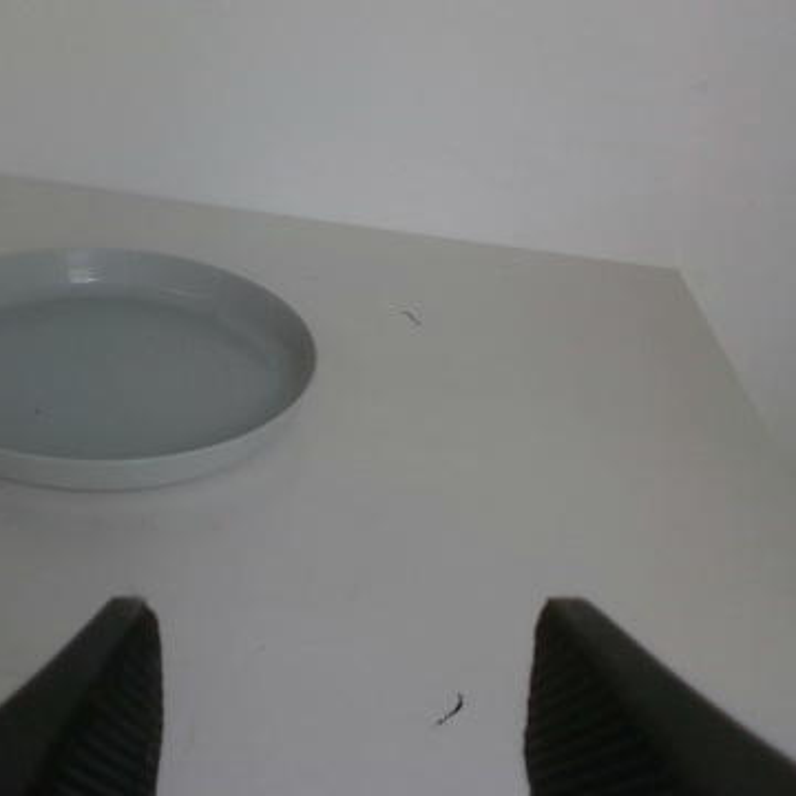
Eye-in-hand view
Operator: How far is the grey bowl at 98,359 from where the fingertips are in mm? A rough figure will do. Number only.
Robot: 351
